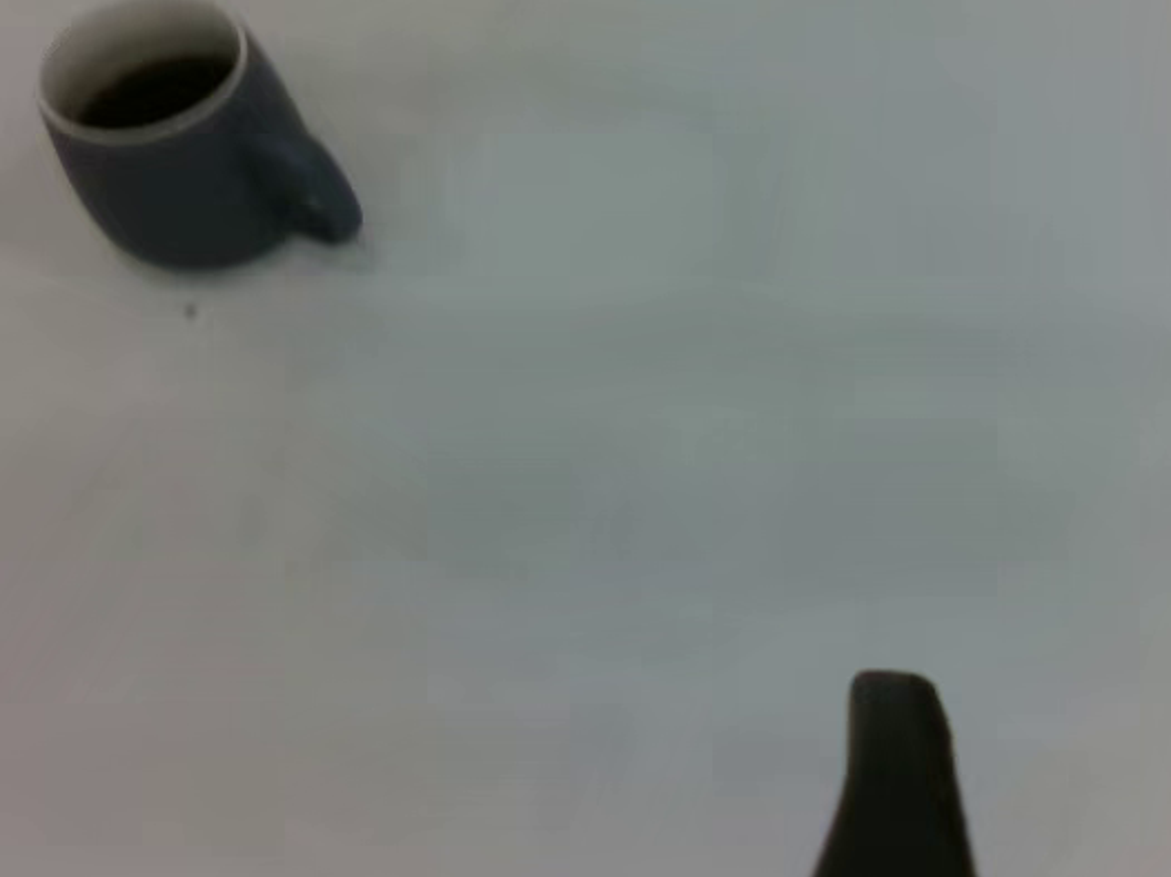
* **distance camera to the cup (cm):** 52
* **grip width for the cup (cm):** 10
